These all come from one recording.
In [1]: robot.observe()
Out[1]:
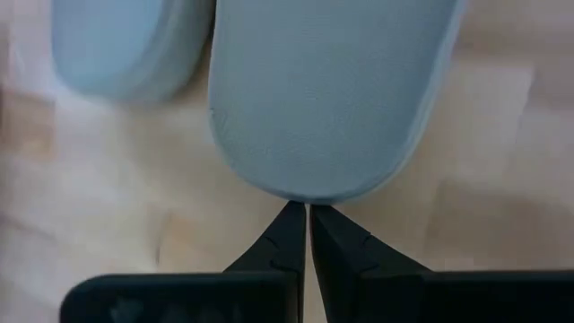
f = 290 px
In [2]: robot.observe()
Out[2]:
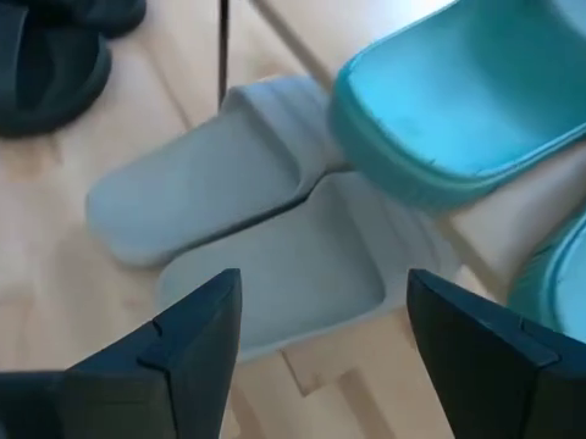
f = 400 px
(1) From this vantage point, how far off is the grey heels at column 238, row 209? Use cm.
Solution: About 28.5 cm
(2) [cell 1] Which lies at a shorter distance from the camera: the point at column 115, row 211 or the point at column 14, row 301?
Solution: The point at column 115, row 211
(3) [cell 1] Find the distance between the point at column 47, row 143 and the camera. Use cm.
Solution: About 18.1 cm
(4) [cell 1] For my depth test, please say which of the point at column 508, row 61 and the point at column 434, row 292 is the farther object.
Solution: The point at column 508, row 61
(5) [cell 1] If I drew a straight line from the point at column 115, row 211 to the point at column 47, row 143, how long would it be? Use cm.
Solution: About 6.8 cm
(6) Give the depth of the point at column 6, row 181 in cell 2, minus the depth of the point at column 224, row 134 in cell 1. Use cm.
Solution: 18.5 cm
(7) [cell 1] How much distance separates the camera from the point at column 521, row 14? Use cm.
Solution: About 9.3 cm
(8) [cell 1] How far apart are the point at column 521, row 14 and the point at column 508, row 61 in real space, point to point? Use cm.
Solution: About 1.5 cm
